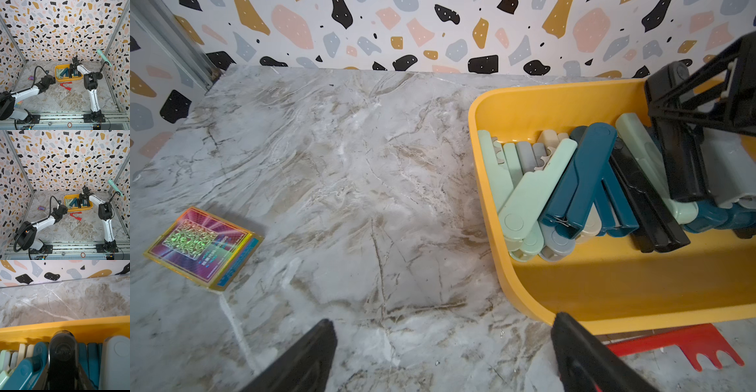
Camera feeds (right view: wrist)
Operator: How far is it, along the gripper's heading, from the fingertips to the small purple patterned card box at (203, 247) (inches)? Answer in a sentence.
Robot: The gripper's remaining advance to be level with the small purple patterned card box at (203, 247) is 5 in.
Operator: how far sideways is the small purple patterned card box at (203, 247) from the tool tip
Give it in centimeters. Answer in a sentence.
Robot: The lateral offset of the small purple patterned card box at (203, 247) from the gripper fingertips is 25 cm left.
